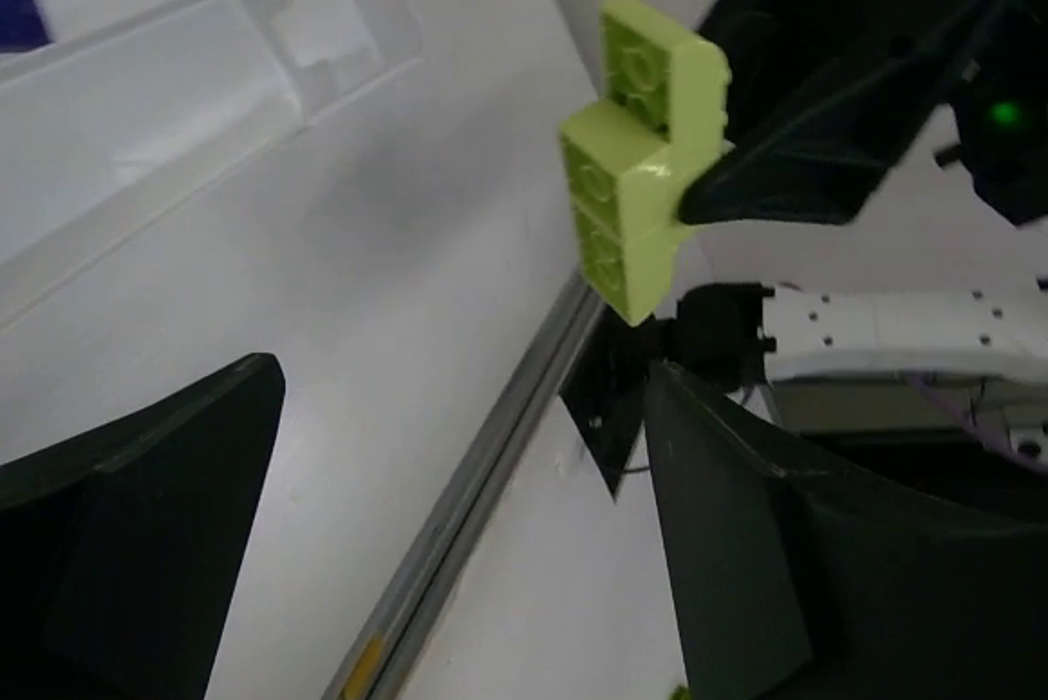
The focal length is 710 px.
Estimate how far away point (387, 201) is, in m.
0.471
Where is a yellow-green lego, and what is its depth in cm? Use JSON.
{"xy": [640, 143], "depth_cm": 20.8}
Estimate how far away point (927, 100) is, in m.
0.229
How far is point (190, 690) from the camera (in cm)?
10.7
